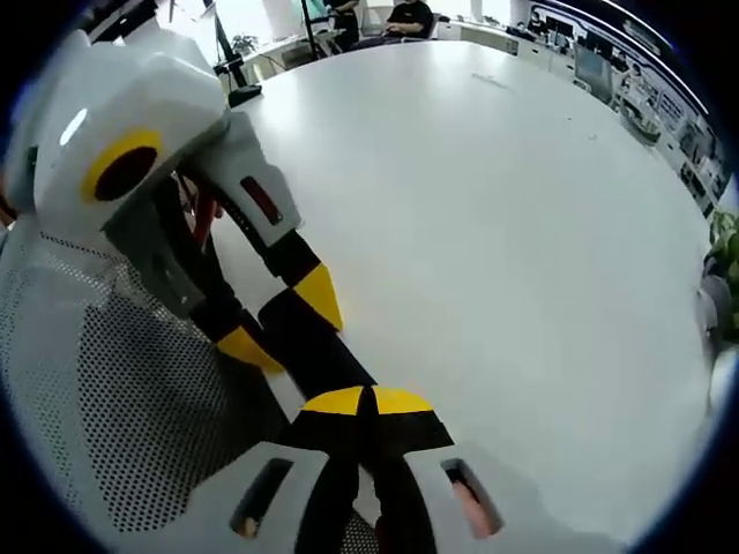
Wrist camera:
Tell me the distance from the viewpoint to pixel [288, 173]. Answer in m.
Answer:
Roughly 0.247 metres
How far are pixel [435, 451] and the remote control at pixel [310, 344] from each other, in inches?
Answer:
Roughly 4.4 inches
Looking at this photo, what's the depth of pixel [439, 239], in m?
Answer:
Roughly 0.184 metres
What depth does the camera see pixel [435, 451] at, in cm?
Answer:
Roughly 6.0 centimetres
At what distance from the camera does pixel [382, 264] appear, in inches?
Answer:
Roughly 7.1 inches
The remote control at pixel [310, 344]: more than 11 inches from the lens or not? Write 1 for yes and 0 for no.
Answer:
0
